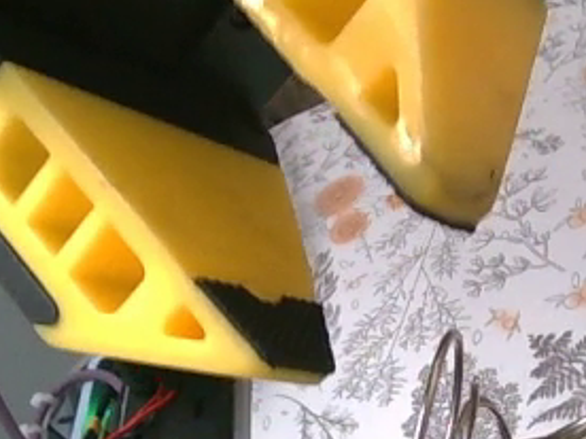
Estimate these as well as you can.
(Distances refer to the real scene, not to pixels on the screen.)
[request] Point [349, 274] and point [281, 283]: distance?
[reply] Looks like 38.3 cm.
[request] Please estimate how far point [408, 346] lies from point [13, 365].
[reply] ~33.4 cm
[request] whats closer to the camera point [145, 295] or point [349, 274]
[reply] Point [145, 295].
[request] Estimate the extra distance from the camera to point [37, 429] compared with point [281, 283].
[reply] About 42.4 cm.
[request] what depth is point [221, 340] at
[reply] Point [221, 340] sits about 10.9 cm away.
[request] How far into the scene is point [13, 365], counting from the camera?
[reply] Maybe 63.6 cm.
